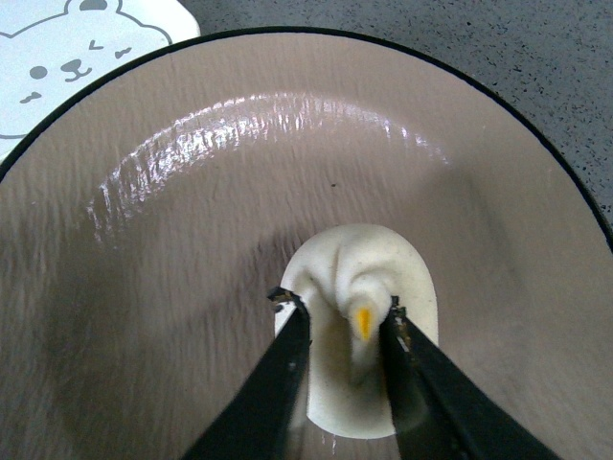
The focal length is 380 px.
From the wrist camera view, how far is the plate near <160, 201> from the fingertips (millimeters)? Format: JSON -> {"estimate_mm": 92}
